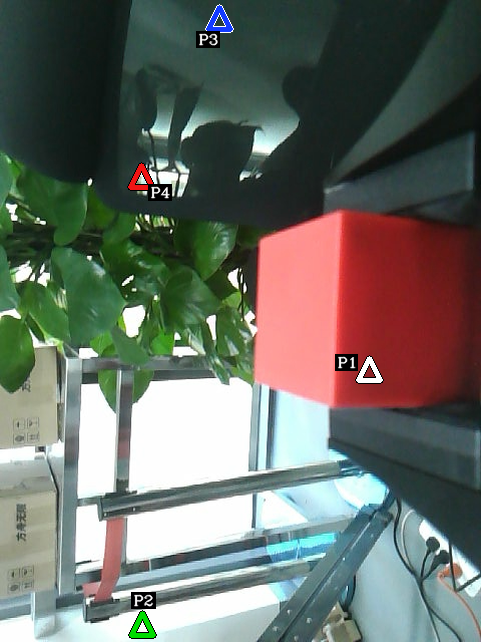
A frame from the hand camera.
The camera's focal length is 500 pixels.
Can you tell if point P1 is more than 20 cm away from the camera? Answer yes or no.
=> no
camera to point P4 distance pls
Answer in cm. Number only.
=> 80.7
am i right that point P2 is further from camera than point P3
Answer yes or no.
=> yes
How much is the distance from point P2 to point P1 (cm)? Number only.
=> 190.7
